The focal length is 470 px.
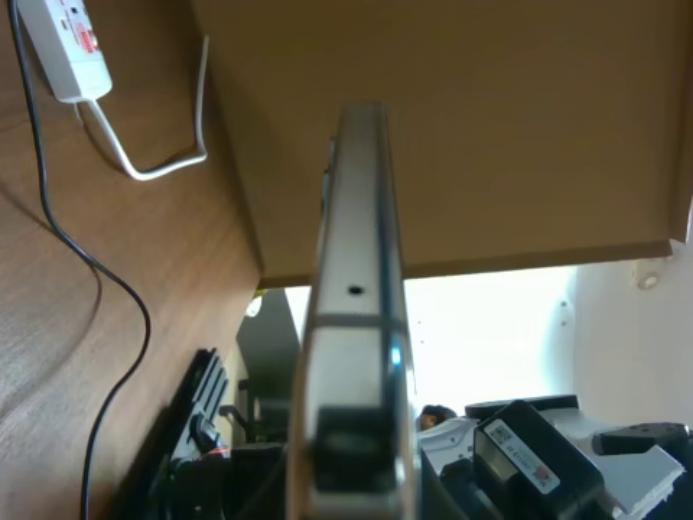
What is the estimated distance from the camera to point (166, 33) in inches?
25.39

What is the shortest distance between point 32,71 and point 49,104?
0.090 feet

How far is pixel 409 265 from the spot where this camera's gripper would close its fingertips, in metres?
0.802

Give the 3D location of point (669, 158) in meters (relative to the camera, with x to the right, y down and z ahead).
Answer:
(0.524, -0.165, 0.733)

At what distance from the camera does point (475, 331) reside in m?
2.599

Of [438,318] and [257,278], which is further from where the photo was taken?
[438,318]

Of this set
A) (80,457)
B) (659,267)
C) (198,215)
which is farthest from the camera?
(659,267)

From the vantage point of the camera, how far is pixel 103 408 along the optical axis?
1.385ft

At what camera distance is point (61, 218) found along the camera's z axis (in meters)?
0.403

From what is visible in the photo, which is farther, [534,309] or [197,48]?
[534,309]

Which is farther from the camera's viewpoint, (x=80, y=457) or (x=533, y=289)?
(x=533, y=289)

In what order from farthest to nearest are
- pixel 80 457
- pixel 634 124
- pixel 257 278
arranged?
1. pixel 257 278
2. pixel 634 124
3. pixel 80 457

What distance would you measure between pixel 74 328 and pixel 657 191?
0.847 m

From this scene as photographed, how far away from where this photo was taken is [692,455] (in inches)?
10.49

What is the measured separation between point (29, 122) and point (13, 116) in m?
0.014

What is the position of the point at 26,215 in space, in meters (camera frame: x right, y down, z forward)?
(-0.245, -0.034, 0.367)

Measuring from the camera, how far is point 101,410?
0.420 m

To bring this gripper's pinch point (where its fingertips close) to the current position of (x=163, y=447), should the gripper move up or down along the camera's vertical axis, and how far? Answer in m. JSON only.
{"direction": "down", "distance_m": 0.159}

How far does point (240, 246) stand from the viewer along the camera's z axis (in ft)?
2.710

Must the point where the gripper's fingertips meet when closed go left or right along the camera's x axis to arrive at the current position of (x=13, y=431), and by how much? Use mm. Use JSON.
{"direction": "left", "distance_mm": 233}

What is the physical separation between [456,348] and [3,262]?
252.9 cm

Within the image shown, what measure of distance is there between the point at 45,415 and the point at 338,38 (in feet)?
2.095

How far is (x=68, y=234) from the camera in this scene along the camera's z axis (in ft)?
1.337

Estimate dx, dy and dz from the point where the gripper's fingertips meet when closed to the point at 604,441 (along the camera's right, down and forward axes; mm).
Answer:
(164, 84, 199)

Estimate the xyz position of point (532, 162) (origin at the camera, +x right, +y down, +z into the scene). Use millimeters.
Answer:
(311, -163, 769)

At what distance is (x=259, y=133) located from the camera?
0.824 metres

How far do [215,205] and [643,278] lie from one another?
2.349 metres
